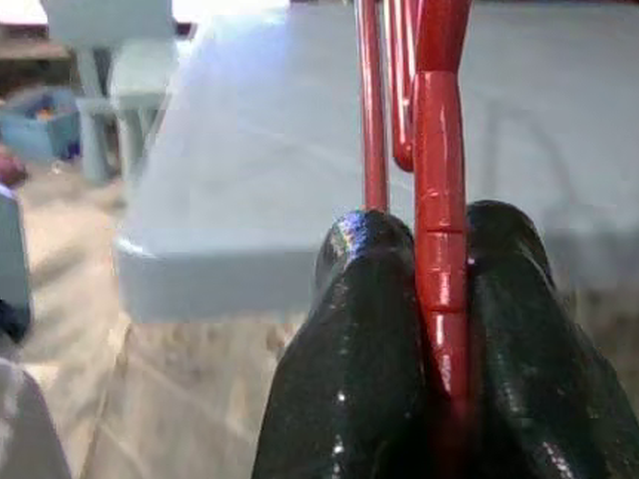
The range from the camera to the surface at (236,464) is 41.4 inches.
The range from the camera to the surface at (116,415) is 45.4 inches.
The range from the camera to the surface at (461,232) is 2.8 inches.
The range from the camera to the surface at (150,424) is 44.6 inches.
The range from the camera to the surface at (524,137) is 16.8 inches.
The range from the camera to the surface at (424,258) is 2.8 inches.
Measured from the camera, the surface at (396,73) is 4.4 inches away.
